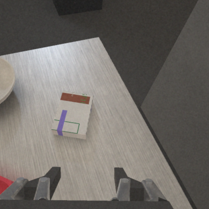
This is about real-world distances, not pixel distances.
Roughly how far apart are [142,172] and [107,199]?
0.086m

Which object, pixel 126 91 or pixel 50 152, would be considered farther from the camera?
pixel 126 91

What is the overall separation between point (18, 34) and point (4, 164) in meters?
1.423

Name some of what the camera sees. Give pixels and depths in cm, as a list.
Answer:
- box (73,115): 38.1 cm

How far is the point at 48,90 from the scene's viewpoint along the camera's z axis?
44.0cm

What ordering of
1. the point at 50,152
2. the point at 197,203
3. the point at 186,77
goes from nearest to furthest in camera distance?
1. the point at 50,152
2. the point at 186,77
3. the point at 197,203

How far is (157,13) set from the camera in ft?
5.924

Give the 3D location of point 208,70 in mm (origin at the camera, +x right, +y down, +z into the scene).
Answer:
(370, -122, 644)

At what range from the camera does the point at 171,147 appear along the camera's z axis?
3.271 ft

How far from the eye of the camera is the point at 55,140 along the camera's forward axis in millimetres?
378

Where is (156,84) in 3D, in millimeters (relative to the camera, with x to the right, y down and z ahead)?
(280, -111, 967)

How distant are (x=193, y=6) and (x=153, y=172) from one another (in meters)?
2.154

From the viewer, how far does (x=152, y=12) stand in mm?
1809

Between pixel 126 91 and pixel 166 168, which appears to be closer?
pixel 166 168

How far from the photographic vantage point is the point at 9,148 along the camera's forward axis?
0.360 m

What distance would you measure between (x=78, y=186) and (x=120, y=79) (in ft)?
0.915

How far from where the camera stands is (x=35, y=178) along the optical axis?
33.7 centimetres

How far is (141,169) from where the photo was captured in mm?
365
